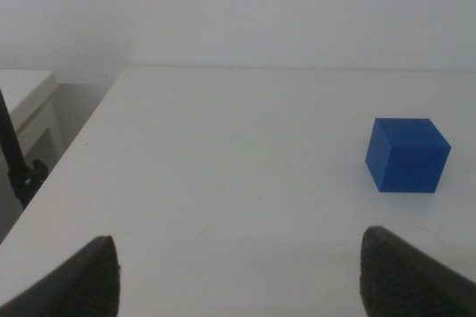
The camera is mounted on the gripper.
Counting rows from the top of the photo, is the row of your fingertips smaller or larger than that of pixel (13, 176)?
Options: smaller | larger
larger
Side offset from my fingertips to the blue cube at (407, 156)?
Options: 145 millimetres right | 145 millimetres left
145 millimetres right
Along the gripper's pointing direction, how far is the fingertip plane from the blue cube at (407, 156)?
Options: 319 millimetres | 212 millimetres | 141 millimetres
212 millimetres
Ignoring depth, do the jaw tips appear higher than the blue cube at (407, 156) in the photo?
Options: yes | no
no
